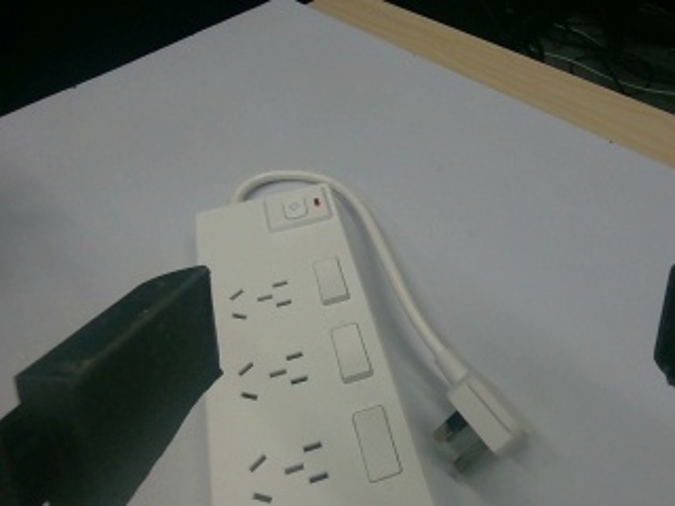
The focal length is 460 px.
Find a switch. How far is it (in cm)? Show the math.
Position in the image: (372, 424)
Edges: (366, 409), (386, 478)
Size in pixels = √((386 - 366)² + (478 - 409)²) = 72 px
Physical size ≈ 2.9 cm
Distance = focal length · physical size / size in pixels = 460 · 2.9 / 72 = 18.5 cm
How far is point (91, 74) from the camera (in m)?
0.505
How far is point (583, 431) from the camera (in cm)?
21.7
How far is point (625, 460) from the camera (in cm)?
20.8
